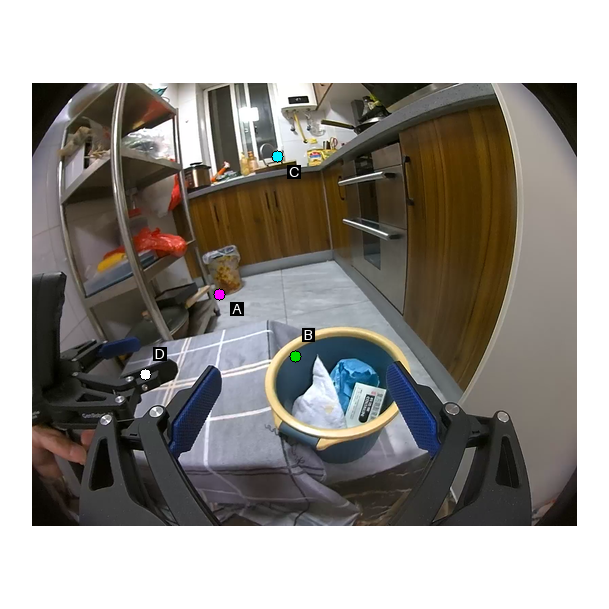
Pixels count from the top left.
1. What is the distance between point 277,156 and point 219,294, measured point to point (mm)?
About 1465 millimetres.
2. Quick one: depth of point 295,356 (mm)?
437 millimetres or so.
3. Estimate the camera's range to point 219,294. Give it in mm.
About 1439 millimetres from the camera.
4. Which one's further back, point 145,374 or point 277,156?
I think point 277,156.
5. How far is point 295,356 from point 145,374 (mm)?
It comes to 338 millimetres.
